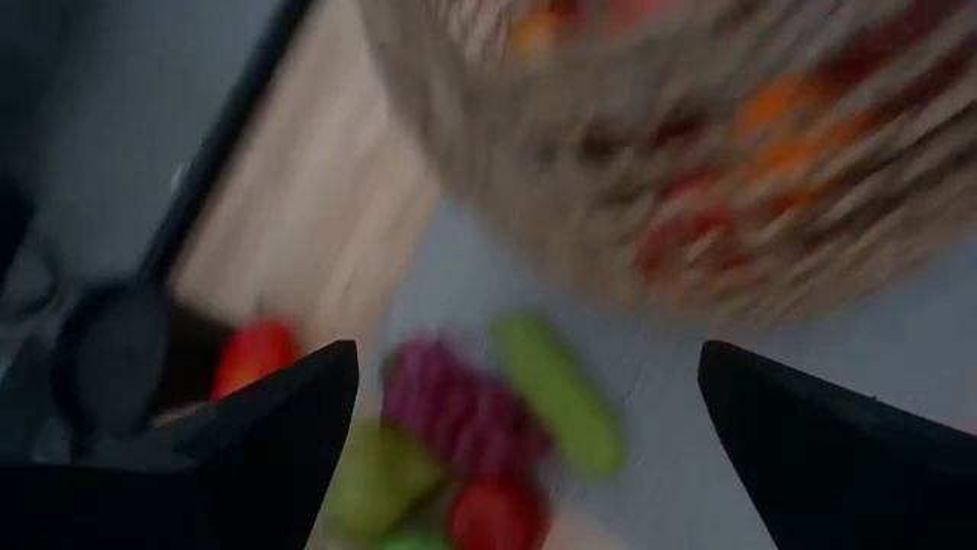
Question: Estimate the distance from the fingertips to the cucumber. Measure in metres.
Answer: 0.220 meters

